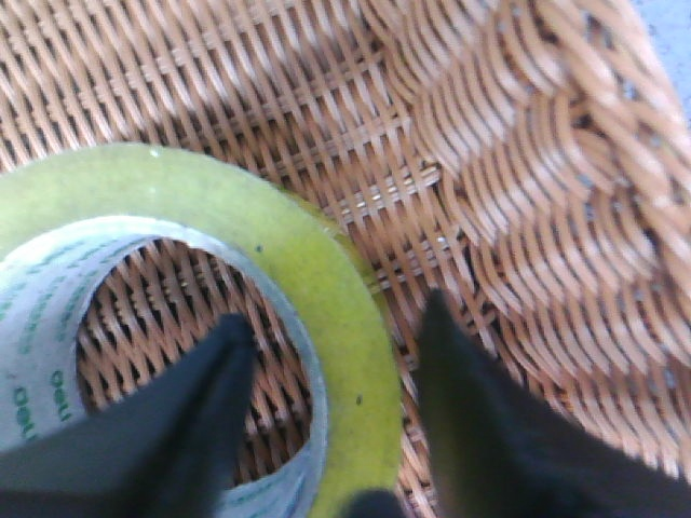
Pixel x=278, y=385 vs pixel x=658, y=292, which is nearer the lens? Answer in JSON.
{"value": "pixel x=658, y=292"}
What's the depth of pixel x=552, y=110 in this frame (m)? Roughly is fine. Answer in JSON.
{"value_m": 0.11}
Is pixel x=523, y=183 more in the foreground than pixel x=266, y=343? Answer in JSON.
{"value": true}
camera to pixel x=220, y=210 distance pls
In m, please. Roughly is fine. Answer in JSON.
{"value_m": 0.11}
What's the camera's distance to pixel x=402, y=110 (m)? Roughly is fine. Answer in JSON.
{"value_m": 0.16}
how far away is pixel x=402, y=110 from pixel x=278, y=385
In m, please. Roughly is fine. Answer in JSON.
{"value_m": 0.09}
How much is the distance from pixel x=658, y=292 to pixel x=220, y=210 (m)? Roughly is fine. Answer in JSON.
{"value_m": 0.09}
